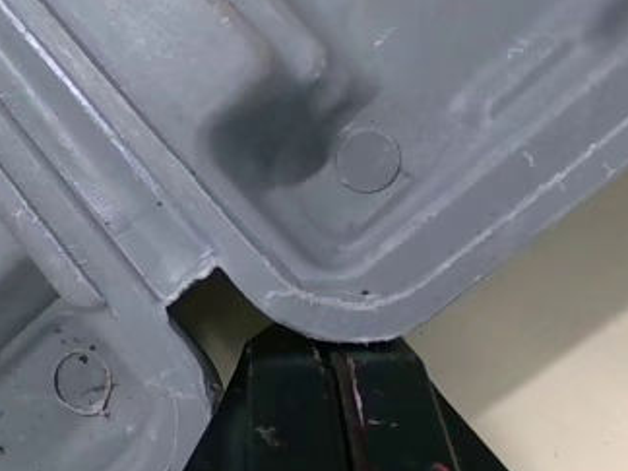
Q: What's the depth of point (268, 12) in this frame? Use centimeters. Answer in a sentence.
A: Looking through the camera, point (268, 12) is about 9.1 cm away.
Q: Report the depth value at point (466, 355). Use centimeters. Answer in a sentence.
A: Measured from the camera, point (466, 355) is 9.9 cm away.
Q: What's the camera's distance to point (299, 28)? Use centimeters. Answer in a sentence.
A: The depth of point (299, 28) is 9.1 cm.
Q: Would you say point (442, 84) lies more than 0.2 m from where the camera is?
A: Nope
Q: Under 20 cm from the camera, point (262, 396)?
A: Yep
